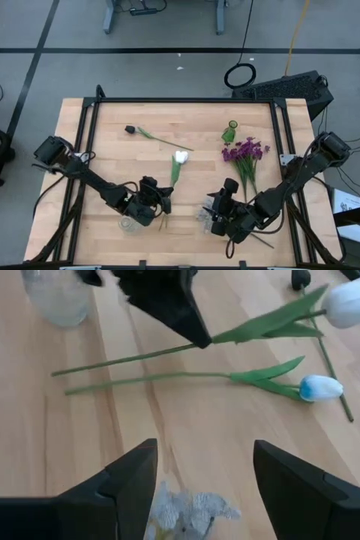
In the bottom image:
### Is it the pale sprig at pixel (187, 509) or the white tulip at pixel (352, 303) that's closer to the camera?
Closer: the pale sprig

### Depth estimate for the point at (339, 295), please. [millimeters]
About 231 mm.

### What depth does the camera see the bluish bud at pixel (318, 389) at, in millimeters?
Close to 284 mm.

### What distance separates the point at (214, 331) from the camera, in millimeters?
Its depth is about 366 mm.

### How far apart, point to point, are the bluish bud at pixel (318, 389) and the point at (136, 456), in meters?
Looks like 0.272 m.

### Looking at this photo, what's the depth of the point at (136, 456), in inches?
Around 3.3 in.

